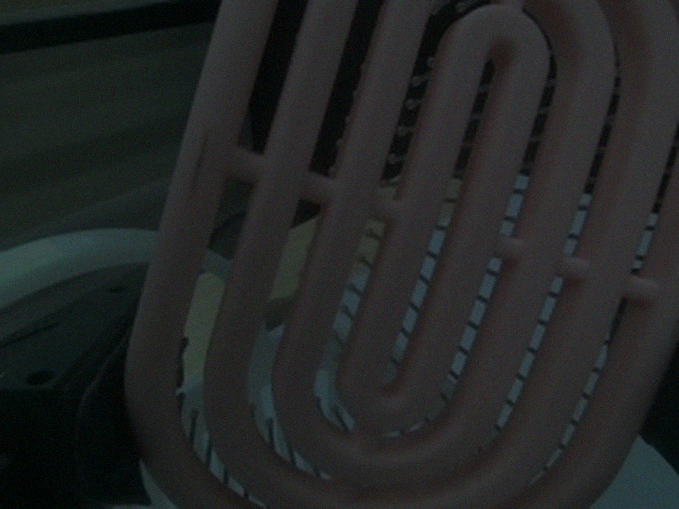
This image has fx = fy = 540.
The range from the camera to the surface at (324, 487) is 3.0 in.
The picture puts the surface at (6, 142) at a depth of 44.5 in.
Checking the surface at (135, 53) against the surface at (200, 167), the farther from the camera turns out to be the surface at (135, 53).
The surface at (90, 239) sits 3.5 in from the camera.
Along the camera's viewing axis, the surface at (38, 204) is 48.3 in out.
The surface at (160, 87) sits 52.8 in from the camera.
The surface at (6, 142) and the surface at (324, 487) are 50.9 in apart.
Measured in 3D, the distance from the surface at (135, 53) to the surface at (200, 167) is 53.8 in.
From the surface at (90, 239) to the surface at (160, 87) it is 54.3 in.
